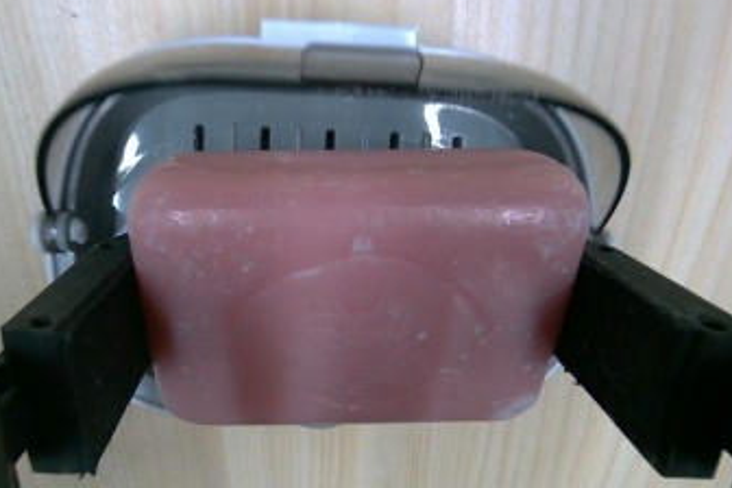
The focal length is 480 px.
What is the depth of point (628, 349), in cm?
7.2
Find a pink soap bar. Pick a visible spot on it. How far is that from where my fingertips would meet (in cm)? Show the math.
Where the fingertips would meet: at (346, 253), depth ≈ 11.2 cm
Pink soap bar: at (356, 275), depth ≈ 7.6 cm
Ahead = object depth - fingertip depth = 7.6 - 11.2 = -3.6 cm
Right of the fingertips ≈ -0.1 cm
Down from the fingertips ≈ 0.1 cm
Distance = sqrt(ahead^2 + right^2 + down^2) = sqrt((-3.6)^2 + (-0.1)^2 + 0.1^2) = 3.6 cm
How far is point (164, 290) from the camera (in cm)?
7.9
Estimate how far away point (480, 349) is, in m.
0.084
